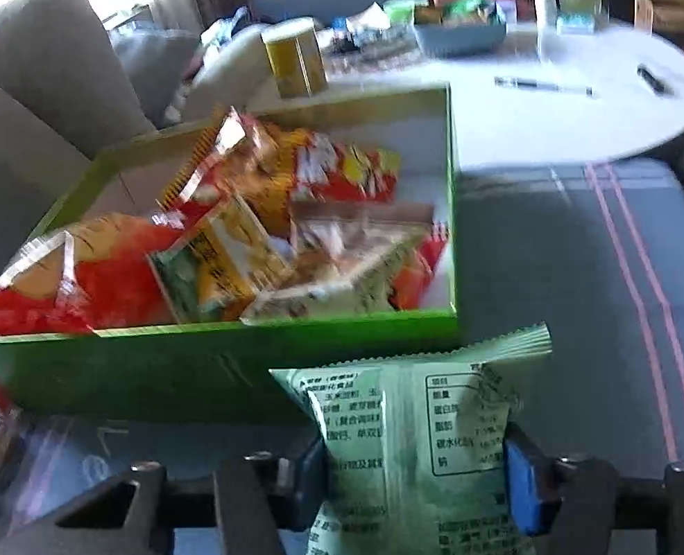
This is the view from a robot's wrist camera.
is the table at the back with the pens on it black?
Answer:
no, it's white
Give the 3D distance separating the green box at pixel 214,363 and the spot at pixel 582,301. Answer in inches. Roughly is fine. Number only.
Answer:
6
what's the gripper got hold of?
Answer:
it's holding a light green packet with dark printed text on it.
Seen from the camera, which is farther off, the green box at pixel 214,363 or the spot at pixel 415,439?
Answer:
green box
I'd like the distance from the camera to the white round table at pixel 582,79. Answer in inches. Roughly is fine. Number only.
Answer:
23
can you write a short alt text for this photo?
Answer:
a gripper holds a green packet in front of an open green box of colorful snack packets.
